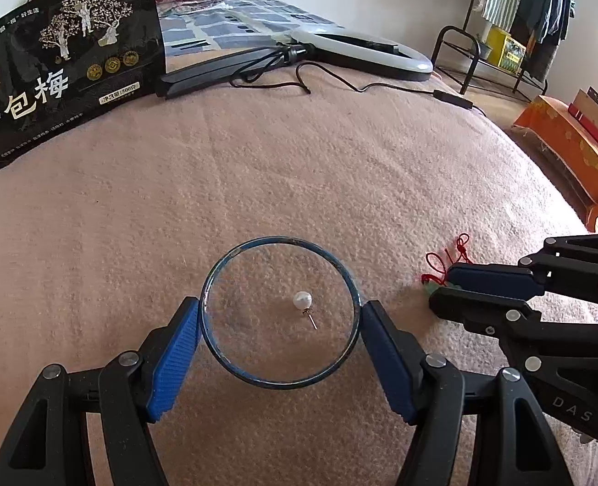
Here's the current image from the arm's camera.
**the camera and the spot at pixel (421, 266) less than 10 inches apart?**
Yes

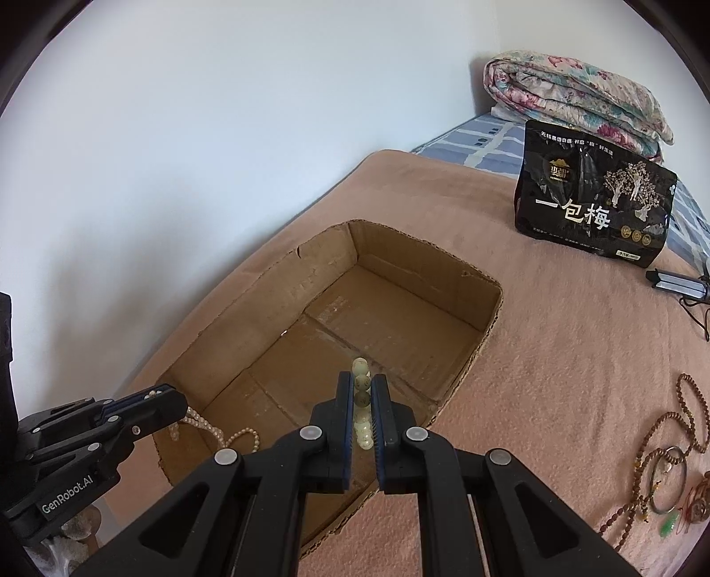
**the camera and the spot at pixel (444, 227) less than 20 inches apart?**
Yes

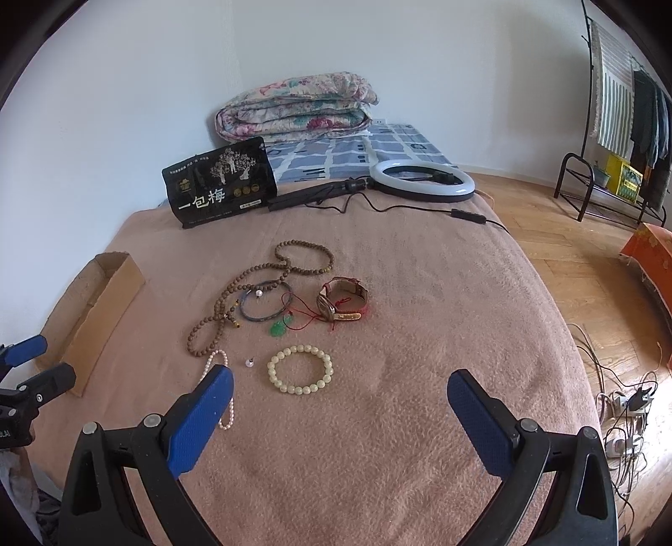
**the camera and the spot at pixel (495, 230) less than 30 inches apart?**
Yes

